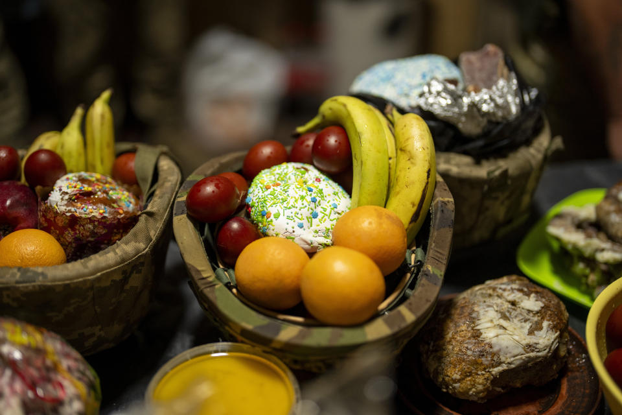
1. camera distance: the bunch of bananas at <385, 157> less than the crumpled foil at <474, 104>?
Yes
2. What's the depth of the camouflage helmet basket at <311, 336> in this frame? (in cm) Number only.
60.6
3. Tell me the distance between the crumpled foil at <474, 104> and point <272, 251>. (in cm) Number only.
33.7
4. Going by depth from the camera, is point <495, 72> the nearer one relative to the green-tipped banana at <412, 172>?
No
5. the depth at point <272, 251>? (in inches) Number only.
25.2
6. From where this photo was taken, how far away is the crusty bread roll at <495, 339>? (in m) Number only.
0.683
